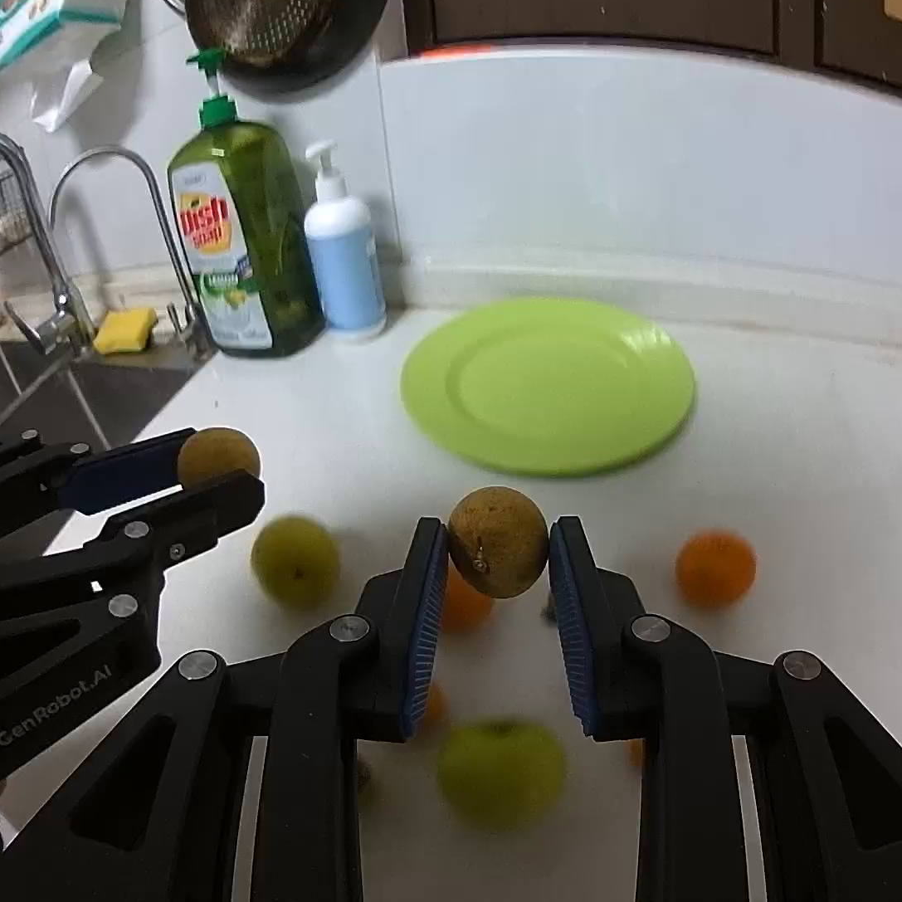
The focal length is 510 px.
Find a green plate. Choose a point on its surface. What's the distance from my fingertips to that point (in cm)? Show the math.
Where the fingertips would meet: pixel (501, 536), depth ≈ 12.9 cm
Green plate: pixel (529, 387), depth ≈ 38.8 cm
Forward = object depth - fingertip depth = 38.8 - 12.9 = 25.9 cm
Right of the fingertips ≈ 2.4 cm
Down from the fingertips ≈ -4.2 cm
Total distance = √(forward² + right² + down²) = √(25.9² + 2.4² + (-4.2)²) = 26.3 cm
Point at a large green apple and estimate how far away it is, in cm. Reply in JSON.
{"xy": [501, 768], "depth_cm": 14.4}
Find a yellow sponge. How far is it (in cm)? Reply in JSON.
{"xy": [124, 330], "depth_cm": 52.2}
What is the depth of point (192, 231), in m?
0.375
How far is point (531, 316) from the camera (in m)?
0.453
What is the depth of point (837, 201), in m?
0.369
